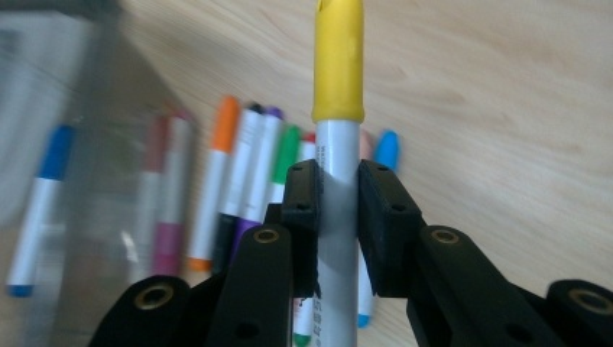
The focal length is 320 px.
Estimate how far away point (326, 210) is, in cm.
9.6
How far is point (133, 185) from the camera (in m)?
0.25
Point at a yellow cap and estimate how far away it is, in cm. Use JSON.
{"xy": [336, 74], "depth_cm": 9.3}
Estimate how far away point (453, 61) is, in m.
0.25
